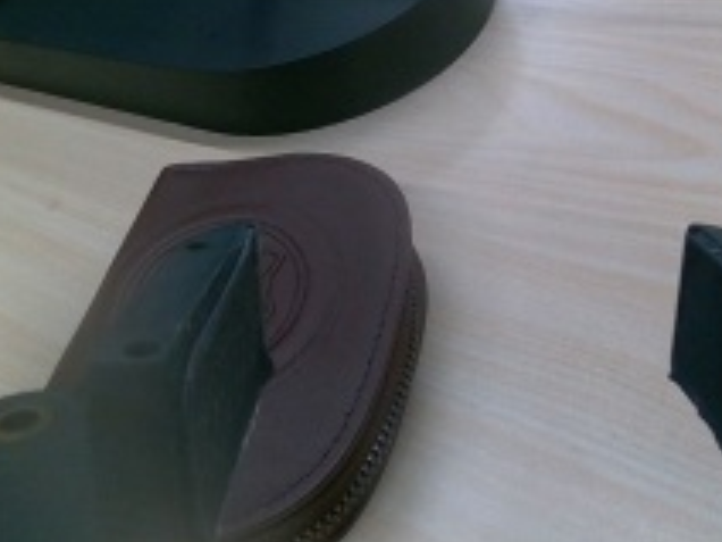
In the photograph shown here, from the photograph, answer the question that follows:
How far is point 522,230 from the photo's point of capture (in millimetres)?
205

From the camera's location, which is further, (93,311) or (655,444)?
(93,311)

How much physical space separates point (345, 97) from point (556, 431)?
0.136 m

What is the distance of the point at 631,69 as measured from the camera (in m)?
0.234

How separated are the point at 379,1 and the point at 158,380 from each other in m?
0.259

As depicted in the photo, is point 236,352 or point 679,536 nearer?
point 236,352

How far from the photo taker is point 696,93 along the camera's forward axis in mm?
219

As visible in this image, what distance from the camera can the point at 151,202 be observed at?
21.3 centimetres

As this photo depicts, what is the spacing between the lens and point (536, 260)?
7.78 inches

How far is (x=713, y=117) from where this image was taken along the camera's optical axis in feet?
0.694

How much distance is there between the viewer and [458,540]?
15.8 centimetres

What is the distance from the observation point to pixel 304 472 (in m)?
0.149

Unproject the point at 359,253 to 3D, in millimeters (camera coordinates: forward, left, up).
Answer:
(180, 0, 4)

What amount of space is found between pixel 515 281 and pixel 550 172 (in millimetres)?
41

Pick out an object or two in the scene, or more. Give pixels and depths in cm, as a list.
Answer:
- brown pouch (321, 267): 18.0 cm

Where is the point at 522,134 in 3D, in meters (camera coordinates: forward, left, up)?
(0.229, -0.051, 0.043)

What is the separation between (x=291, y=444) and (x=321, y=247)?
0.169ft

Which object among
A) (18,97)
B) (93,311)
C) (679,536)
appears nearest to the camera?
(679,536)
